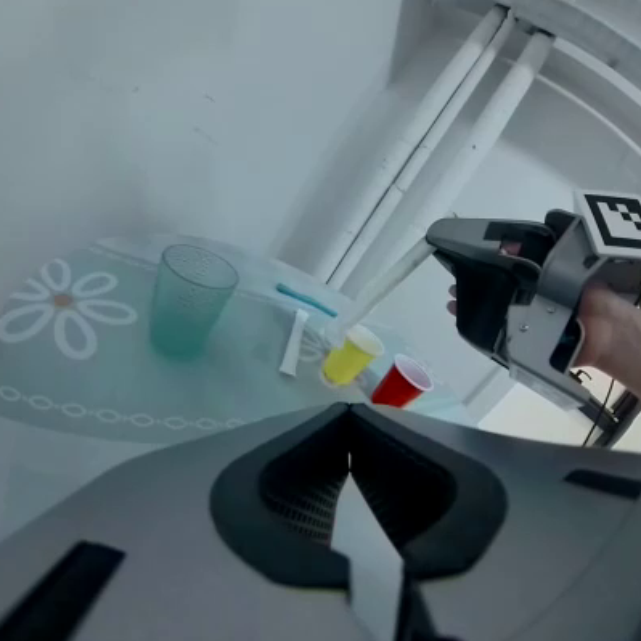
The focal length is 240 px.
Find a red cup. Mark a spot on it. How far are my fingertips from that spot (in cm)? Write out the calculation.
Where the fingertips would meet: at (358, 400), depth ≈ 11.0 cm
Red cup: at (407, 379), depth ≈ 31.5 cm
Ahead = object depth - fingertip depth = 31.5 - 11.0 = 20.5 cm
Right of the fingertips ≈ 8.2 cm
Down from the fingertips ≈ 7.2 cm
Total distance = √(ahead² + right² + down²) = √(20.5² + 8.2² + 7.2²) = 23.2 cm
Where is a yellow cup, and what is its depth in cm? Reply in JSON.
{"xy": [360, 347], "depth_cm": 32.1}
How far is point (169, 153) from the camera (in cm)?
43.6
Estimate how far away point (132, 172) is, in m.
0.39
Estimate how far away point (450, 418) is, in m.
0.44
